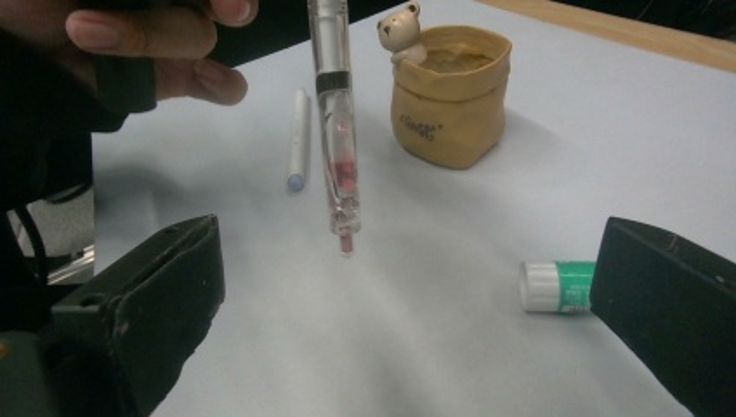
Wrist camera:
<question>How wide does the tan fabric pot measure?
(1) 0.074 metres (2) 0.037 metres</question>
<answer>(1) 0.074 metres</answer>
